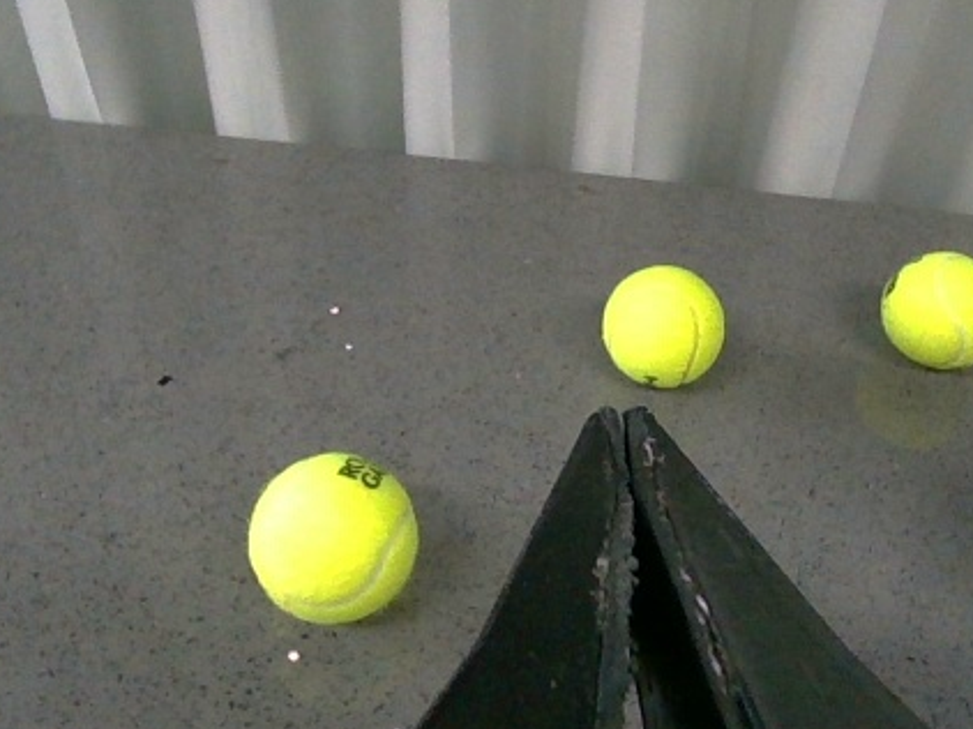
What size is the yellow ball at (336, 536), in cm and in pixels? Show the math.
Real size ≈ 6.3 cm
Edges: (259, 575), (410, 500)
Size in the image = √((410 - 259)² + (575 - 500)²) = 169 px
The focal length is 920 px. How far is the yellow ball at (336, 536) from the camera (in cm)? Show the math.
Distance = focal length × real size / size in the image = 920 × 6.3 / 169 = 34.3 cm
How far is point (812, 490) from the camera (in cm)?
45.3
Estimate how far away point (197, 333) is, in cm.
52.6
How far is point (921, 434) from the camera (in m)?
0.492
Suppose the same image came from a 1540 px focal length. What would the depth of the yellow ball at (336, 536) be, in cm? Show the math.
Distance = focal length × real size / size in the image = 1540 × 6.3 / 169 = 57.4 cm
